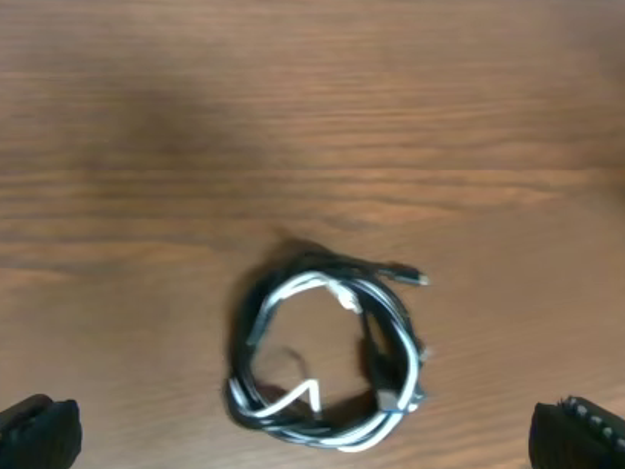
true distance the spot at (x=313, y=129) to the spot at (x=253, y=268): 0.114 meters
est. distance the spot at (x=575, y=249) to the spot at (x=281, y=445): 0.277 meters
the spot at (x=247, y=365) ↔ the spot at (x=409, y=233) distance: 0.152 meters
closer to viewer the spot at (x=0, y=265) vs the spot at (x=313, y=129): the spot at (x=0, y=265)
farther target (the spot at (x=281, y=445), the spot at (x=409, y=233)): the spot at (x=409, y=233)
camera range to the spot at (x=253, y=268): 0.327 meters
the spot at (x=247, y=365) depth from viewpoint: 0.294 meters
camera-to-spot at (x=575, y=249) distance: 0.399 meters
